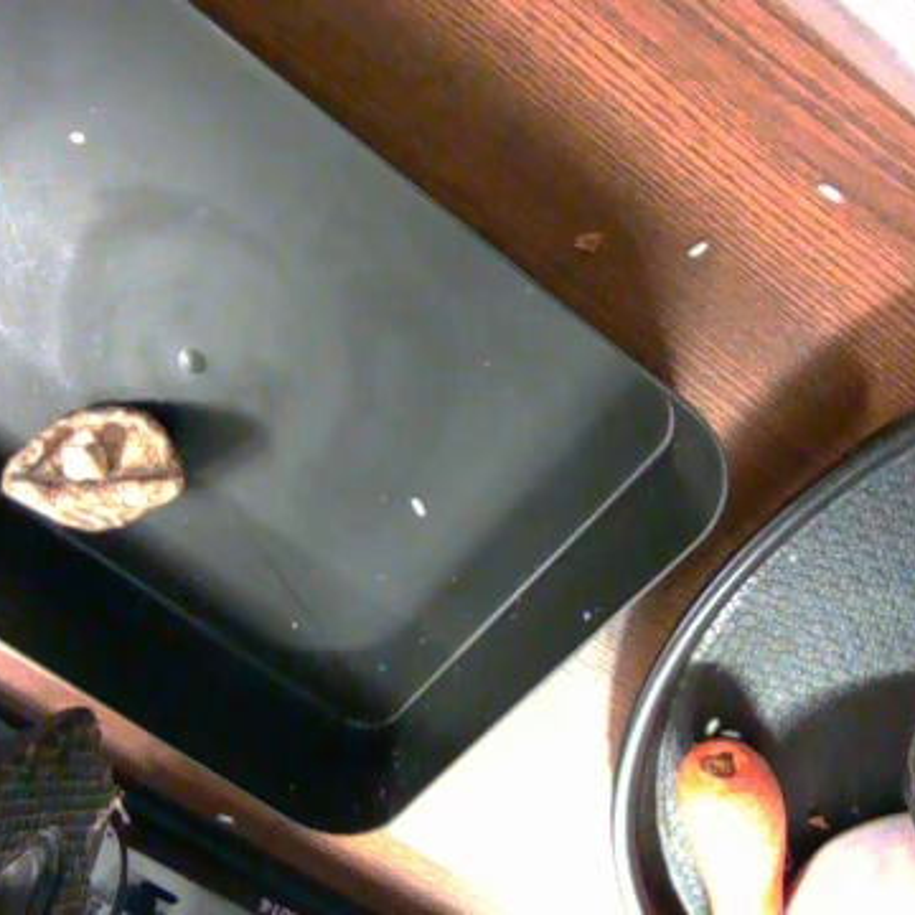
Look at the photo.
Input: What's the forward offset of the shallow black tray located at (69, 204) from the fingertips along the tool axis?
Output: 6.5 in.
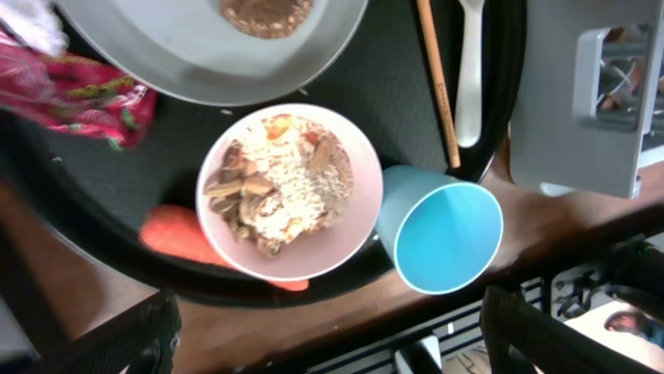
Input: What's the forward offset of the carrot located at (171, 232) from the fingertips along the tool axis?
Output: 4.4 in.
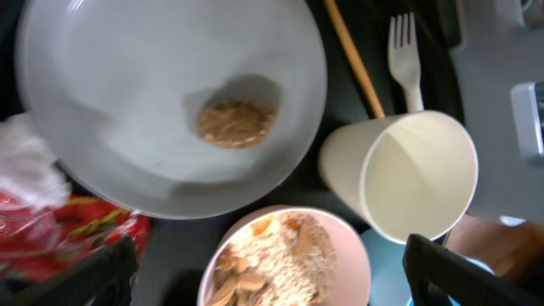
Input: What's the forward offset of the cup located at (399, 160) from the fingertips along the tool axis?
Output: 4.1 in.
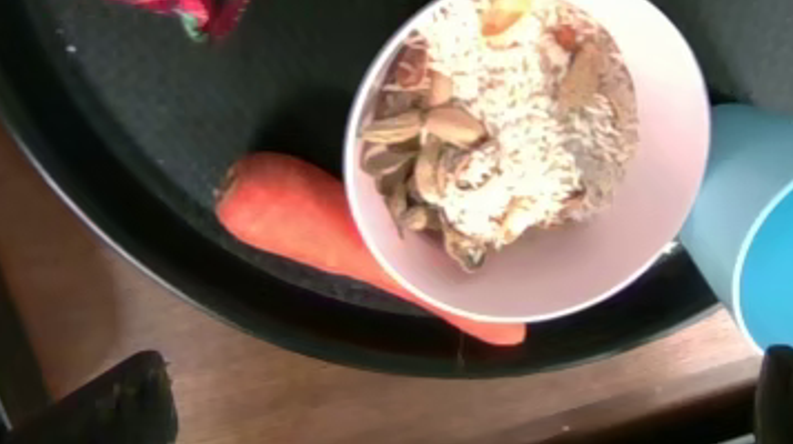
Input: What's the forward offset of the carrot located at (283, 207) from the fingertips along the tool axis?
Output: 5.1 in.
